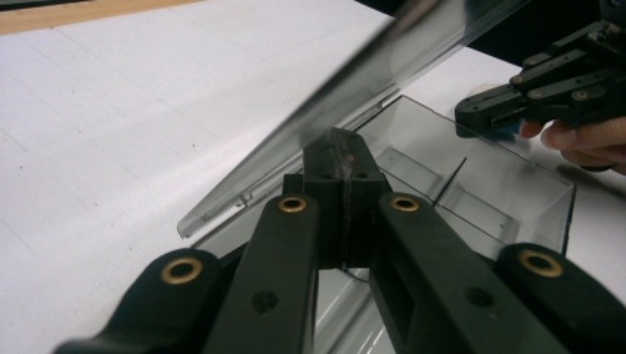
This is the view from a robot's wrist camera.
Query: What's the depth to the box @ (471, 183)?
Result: 23.6 centimeters
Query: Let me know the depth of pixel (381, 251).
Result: 8.1 centimeters
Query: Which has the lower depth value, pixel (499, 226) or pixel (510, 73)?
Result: pixel (499, 226)
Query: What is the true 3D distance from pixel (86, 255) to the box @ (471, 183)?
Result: 24.3 centimeters
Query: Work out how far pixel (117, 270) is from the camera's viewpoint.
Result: 15.2 centimeters
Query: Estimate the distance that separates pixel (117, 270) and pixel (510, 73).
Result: 48.3 centimeters
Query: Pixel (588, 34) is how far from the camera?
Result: 20.6 centimeters
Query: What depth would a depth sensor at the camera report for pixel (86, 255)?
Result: 15.4 centimeters
